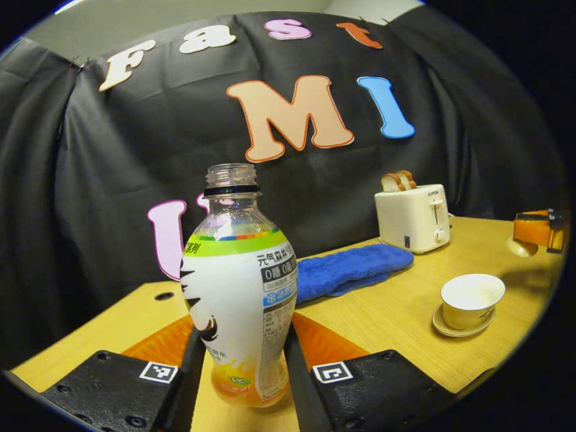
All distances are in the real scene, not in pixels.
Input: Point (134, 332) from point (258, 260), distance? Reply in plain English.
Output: Going straight from point (134, 332) to point (258, 260) covers 41.0 centimeters.
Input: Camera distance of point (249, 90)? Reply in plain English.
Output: Judging by eye, point (249, 90) is 61.5 centimeters from the camera.
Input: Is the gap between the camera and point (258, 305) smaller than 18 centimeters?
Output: Yep
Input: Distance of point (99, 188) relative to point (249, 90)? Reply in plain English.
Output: The 3D distance between point (249, 90) and point (99, 188) comes to 68.6 centimeters.
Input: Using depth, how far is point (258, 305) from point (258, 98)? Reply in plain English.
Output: The real-world distance between point (258, 305) and point (258, 98) is approximately 73.4 centimeters.
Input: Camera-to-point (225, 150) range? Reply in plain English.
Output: The depth of point (225, 150) is 65.9 centimeters.
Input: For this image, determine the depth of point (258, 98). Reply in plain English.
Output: The distance from the camera to point (258, 98) is 62.4 centimeters.
